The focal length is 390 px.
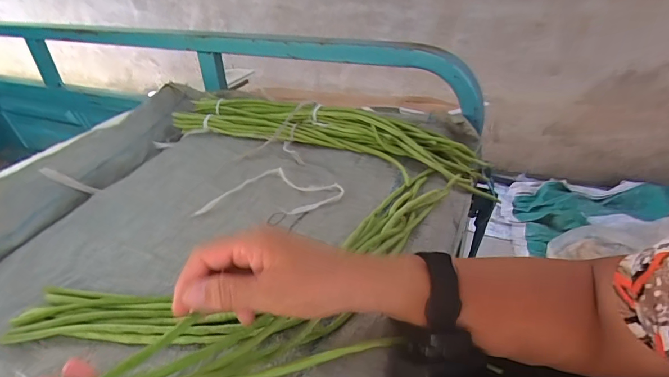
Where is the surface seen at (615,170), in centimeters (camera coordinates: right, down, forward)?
(134.8, -8.5, 187.6)

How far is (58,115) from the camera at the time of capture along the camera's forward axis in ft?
3.525

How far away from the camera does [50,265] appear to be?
1.396 ft

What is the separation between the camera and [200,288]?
0.842 ft

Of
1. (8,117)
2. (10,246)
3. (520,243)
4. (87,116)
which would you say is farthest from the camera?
(520,243)

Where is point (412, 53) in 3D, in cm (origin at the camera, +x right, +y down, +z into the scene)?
(11.4, -19.8, 57.3)

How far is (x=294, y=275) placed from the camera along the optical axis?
0.254 meters

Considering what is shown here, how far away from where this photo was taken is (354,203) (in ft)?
1.559

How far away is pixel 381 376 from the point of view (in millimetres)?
286

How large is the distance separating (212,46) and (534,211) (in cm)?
157.9

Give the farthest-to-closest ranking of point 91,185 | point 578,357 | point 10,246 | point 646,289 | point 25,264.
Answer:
point 91,185
point 10,246
point 25,264
point 578,357
point 646,289

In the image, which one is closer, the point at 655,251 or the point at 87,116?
the point at 655,251

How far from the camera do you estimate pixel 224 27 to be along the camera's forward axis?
82.77 inches

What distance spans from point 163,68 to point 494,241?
7.123ft

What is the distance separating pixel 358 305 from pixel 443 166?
308 mm

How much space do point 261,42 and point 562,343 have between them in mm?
599

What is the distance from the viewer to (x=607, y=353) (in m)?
0.297

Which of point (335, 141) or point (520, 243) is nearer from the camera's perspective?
point (335, 141)

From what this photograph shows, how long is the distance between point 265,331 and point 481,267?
17.6cm

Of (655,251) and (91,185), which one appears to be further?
(91,185)

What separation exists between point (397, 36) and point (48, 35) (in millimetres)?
1687

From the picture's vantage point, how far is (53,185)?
54.0cm

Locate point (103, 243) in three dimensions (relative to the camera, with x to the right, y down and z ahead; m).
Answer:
(-0.264, 0.063, 0.446)
